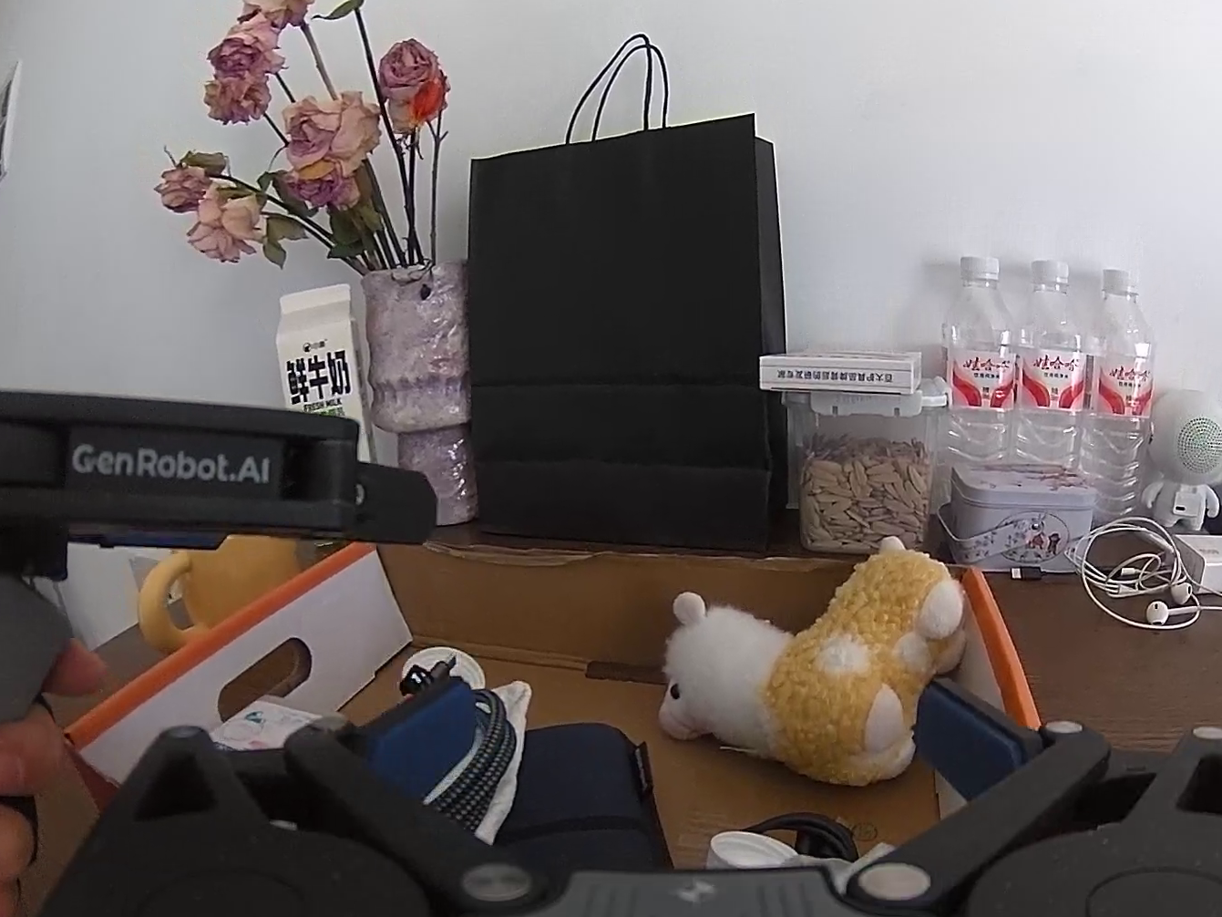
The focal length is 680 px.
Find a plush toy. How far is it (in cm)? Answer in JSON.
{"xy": [826, 698], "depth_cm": 23.6}
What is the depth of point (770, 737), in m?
0.25
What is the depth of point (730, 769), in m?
0.27
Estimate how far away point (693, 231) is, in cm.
45.6
